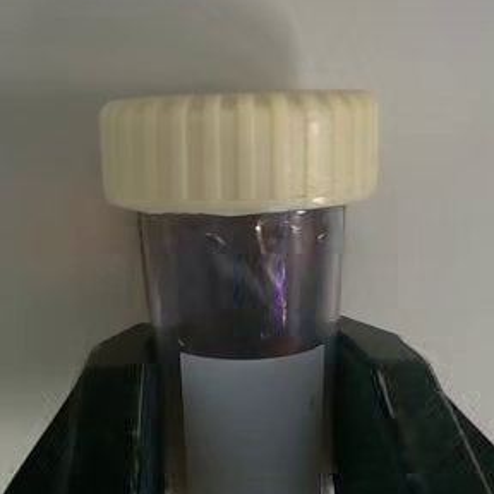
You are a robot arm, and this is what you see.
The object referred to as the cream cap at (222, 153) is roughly 0.032m long.
